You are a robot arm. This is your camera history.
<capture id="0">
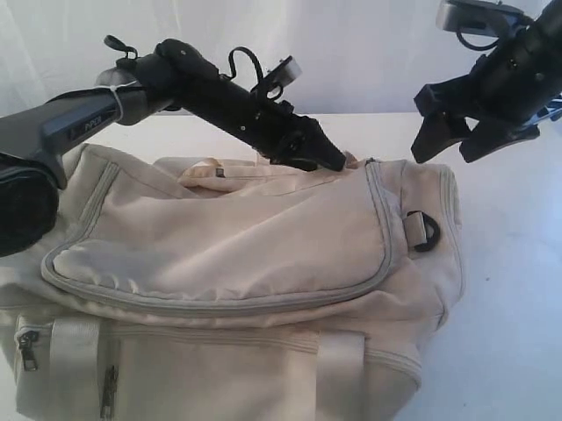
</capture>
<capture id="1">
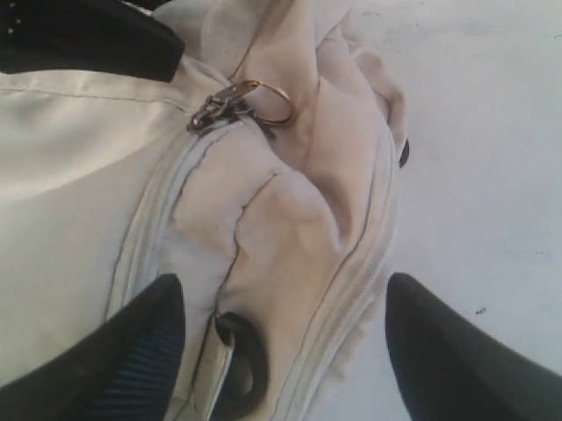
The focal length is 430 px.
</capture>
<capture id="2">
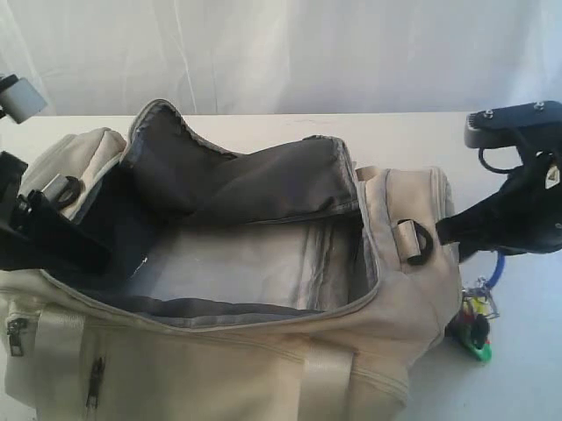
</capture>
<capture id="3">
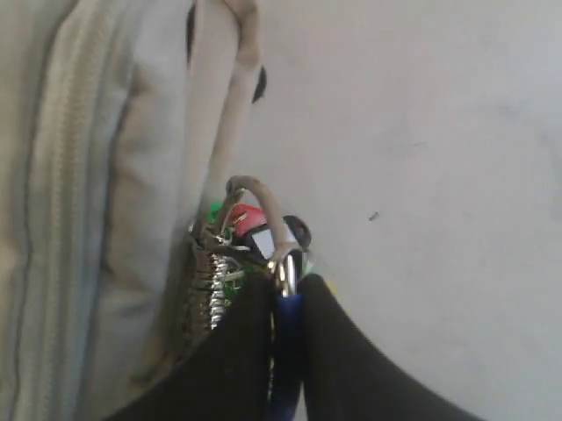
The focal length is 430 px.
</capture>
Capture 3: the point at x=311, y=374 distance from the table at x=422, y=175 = 219 millimetres
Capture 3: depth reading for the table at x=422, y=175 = 270 millimetres
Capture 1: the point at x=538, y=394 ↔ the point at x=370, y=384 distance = 257 millimetres
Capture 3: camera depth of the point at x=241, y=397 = 65 millimetres
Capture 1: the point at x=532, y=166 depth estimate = 286 millimetres
